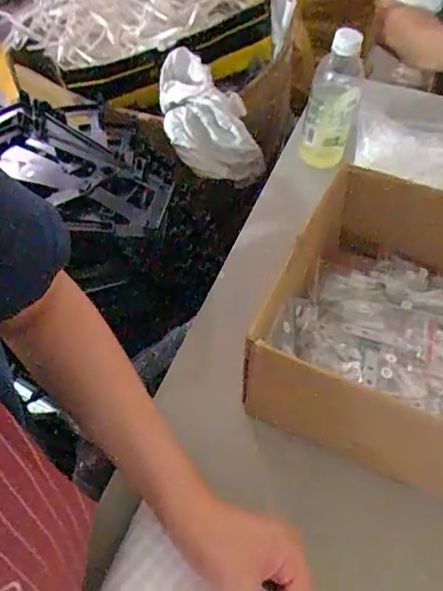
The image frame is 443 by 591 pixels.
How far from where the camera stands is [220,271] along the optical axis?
2.062 ft

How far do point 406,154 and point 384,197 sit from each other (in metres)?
0.165

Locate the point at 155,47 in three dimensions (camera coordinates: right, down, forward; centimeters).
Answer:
(-10.2, -38.5, 81.9)

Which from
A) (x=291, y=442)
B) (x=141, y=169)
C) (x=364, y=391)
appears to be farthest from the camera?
(x=141, y=169)

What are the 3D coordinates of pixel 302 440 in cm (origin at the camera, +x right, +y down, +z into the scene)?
(7.6, 13.6, 50.6)

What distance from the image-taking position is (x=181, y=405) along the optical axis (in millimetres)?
566

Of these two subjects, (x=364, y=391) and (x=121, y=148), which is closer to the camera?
(x=364, y=391)

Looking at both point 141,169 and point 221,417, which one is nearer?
point 221,417

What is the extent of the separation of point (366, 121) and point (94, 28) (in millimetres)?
468

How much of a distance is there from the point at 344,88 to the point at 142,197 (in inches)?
12.10

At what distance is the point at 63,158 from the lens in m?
0.688

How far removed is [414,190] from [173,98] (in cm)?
40.3

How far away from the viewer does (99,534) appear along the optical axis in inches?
17.46

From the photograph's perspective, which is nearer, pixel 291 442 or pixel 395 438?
pixel 395 438

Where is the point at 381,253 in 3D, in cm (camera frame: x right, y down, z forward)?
(17.6, -4.7, 59.7)

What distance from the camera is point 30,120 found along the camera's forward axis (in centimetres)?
71.4

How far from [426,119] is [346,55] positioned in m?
0.199

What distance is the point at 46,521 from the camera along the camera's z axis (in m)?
0.281

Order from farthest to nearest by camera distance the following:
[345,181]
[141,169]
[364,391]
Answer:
[141,169] > [345,181] > [364,391]

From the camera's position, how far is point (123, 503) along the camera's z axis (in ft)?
1.465

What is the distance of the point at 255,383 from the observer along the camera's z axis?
1.567 ft

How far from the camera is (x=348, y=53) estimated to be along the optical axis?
2.123ft

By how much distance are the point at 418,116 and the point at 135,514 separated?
66.6cm
